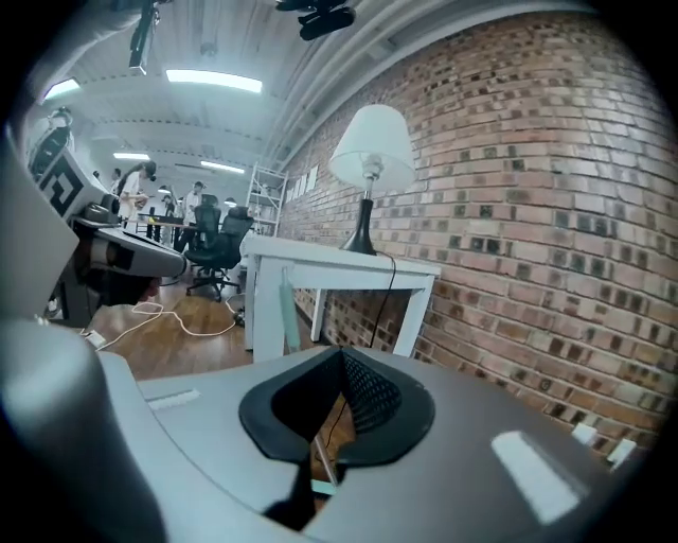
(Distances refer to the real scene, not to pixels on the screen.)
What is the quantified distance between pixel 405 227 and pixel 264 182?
3.290 m

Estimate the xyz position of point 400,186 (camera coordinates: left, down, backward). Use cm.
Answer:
(-15.4, -20.8, -37.5)

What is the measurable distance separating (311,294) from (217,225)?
193.4cm

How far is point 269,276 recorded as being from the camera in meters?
0.225

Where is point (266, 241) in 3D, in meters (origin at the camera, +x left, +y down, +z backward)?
(0.103, -0.035, -0.208)

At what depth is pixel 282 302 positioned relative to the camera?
0.786 ft

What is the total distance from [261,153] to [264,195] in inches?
73.74

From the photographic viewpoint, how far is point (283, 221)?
2.506m

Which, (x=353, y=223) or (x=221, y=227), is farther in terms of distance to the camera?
(x=221, y=227)

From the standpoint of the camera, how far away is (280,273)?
0.762ft

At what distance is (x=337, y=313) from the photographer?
1069 millimetres

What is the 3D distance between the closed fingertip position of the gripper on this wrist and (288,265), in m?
0.160

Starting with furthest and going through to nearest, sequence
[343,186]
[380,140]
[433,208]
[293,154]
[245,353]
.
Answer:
[293,154] → [343,186] → [245,353] → [433,208] → [380,140]

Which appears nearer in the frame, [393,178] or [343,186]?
[393,178]

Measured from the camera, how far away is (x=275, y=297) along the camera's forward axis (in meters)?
0.236

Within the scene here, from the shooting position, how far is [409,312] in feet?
1.782

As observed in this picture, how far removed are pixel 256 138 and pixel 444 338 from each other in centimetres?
466.1

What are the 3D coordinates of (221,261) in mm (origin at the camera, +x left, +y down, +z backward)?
(1325, -56, -1538)

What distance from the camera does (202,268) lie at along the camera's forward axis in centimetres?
210.0

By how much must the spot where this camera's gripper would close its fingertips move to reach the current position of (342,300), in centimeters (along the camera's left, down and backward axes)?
(-1.7, 17.1, -92.6)

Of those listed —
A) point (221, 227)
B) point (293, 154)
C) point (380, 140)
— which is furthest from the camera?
point (293, 154)

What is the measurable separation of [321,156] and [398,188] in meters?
1.581

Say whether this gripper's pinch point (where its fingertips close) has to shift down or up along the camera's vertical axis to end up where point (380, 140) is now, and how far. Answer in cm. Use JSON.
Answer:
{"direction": "up", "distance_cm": 30.3}

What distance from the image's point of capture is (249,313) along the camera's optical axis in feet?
2.921

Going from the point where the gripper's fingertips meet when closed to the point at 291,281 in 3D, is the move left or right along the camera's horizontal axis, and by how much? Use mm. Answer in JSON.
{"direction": "left", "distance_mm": 72}

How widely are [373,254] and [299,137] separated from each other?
3295mm

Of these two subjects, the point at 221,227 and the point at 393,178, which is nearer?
the point at 393,178
